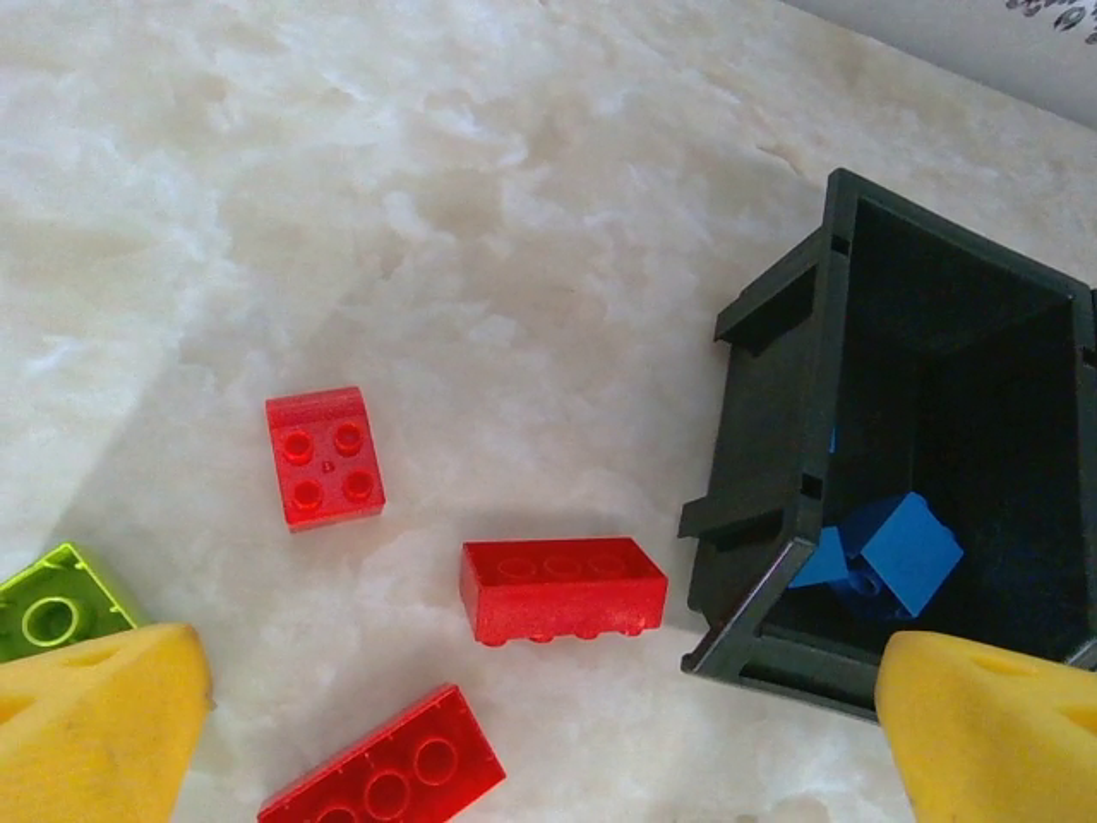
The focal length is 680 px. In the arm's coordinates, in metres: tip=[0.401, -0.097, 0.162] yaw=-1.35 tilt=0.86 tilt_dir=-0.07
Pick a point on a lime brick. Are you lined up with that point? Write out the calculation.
Lime brick: at (52, 600)
Where the gripper would land if lowered straight down: (398, 664)
Error right in the image ≈ -0.100 m
Error up in the image ≈ 0.014 m
Image right, in the arm's axes = (cos(yaw), sin(yaw)) = (cos(-1.35), sin(-1.35)) = (0.219, -0.976)
Image up, in the arm's axes = (-sin(yaw), cos(yaw)) = (0.976, 0.219)
Move = error right × image right + error up × image up = -0.100 × (0.219, -0.976) + 0.014 × (0.976, 0.219) = (-0.008, 0.101) m
New position = tip + move = (0.401, -0.097) + (-0.008, 0.101) = (0.393, 0.004) m
Distance to move = √((-0.008)² + 0.101²) = 0.101 m
Lined up (within 0.02 m)? 0.101 ≥ 0.02, so no
